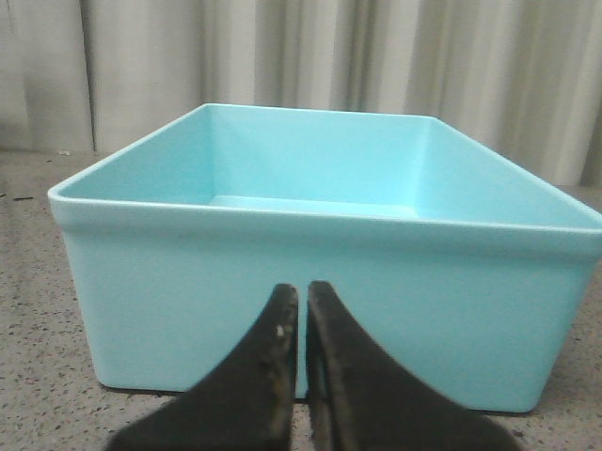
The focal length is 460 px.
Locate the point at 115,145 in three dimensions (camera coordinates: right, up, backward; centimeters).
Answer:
(-27.1, 9.0, -67.8)

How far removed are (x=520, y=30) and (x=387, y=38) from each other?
0.17 metres

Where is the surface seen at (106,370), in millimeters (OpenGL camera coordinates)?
(-93, -78, -224)

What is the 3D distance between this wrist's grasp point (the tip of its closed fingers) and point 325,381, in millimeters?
35

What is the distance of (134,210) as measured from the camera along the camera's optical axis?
0.19 m

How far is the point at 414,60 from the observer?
2.029ft

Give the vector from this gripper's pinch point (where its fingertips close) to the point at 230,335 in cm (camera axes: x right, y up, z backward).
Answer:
(-3.2, -2.6, -9.6)

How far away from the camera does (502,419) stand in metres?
0.23

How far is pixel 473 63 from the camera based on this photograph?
24.86 inches

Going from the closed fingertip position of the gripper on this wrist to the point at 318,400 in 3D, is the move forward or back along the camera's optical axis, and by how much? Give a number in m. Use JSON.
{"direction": "back", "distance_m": 0.027}

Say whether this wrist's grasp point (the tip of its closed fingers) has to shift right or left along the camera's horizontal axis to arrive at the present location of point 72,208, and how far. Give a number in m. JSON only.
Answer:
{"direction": "left", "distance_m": 0.091}

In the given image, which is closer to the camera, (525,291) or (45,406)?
(525,291)

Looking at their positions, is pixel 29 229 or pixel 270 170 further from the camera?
pixel 270 170

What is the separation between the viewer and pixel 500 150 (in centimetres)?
66.0

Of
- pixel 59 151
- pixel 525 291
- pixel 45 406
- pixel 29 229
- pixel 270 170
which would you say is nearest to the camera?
pixel 525 291

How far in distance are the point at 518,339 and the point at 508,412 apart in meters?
0.05

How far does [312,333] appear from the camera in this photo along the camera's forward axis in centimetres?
9.7

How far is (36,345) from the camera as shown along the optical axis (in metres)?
0.26

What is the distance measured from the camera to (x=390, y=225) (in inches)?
7.41

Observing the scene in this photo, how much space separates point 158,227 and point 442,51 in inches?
22.52

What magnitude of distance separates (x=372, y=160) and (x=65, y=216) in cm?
34.7

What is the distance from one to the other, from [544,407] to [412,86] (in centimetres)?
47.4

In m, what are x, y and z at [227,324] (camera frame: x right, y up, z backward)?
(-0.034, -0.053, -0.210)

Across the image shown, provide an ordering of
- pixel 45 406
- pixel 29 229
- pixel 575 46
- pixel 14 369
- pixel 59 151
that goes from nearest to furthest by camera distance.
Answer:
pixel 45 406 → pixel 14 369 → pixel 29 229 → pixel 575 46 → pixel 59 151

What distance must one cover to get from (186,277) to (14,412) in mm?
107

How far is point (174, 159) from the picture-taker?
1.181 ft

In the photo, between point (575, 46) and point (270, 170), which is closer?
point (270, 170)
